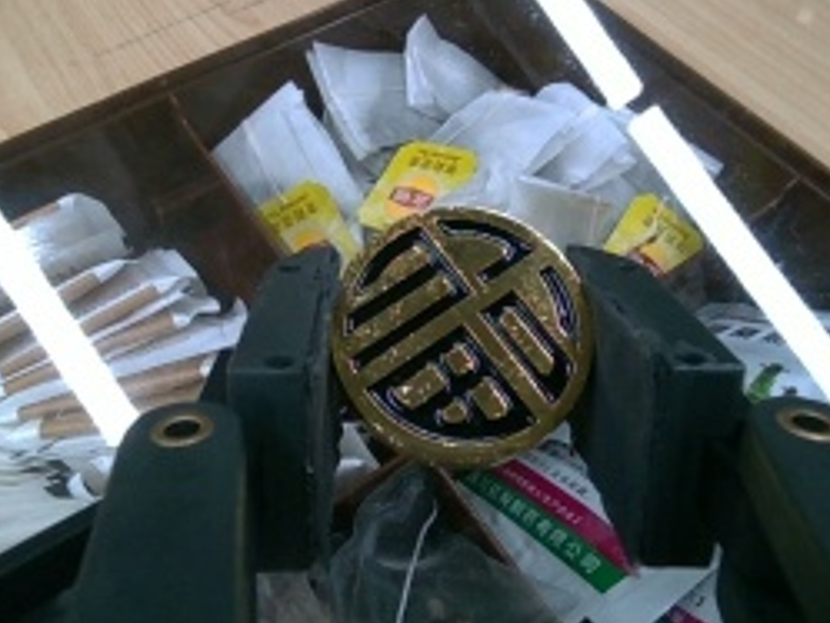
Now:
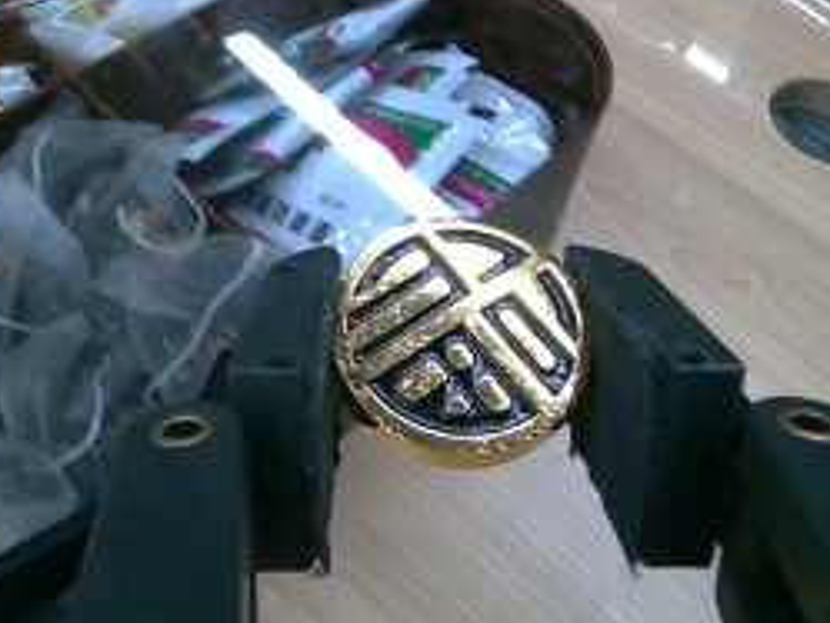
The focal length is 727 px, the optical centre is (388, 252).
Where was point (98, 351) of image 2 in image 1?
out of view
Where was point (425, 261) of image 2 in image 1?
moved
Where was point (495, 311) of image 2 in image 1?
moved
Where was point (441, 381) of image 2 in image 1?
moved
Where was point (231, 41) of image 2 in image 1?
hidden
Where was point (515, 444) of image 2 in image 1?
moved
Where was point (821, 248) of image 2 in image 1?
out of view
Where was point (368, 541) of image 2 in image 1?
out of view
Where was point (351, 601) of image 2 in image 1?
out of view
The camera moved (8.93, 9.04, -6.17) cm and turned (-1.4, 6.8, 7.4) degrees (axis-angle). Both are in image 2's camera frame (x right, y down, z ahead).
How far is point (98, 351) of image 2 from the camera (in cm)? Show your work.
Match in image 1: out of view, so can't triangulate
Depth by eye ≈ 17.1 cm
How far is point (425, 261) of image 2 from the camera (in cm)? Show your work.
Match in image 1: it moved, so can't triangulate
Depth by eye ≈ 9.8 cm
